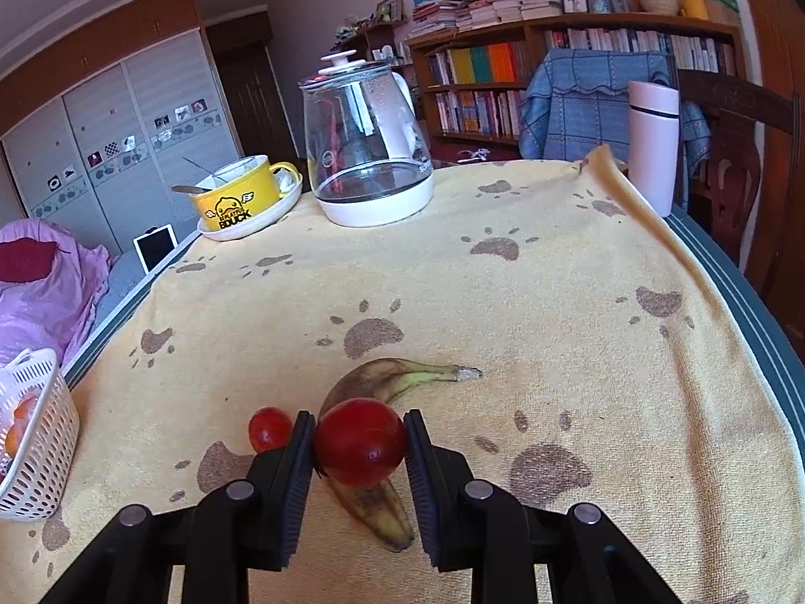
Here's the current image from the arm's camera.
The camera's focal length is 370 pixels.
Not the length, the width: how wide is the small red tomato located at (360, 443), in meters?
0.029 m, roughly.

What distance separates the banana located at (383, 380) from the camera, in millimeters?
Depth: 204 mm.

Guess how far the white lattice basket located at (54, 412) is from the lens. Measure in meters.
Looks like 0.204 m.

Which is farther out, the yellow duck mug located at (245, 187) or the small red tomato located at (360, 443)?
The yellow duck mug sits farther back.

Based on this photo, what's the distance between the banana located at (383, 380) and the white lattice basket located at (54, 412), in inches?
Close to 10.0 in.

